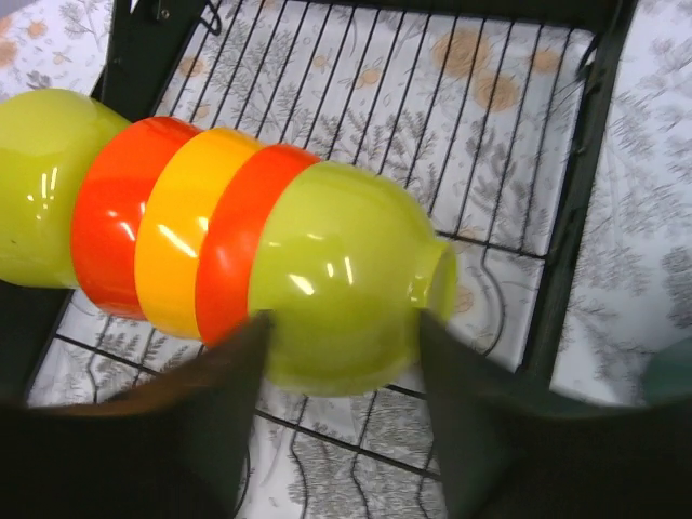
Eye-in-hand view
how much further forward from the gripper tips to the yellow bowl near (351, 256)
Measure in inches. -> 0.6 inches from the fingertips.
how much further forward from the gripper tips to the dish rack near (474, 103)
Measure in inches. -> 7.2 inches from the fingertips.
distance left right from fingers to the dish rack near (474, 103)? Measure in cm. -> Around 8.6 centimeters right.
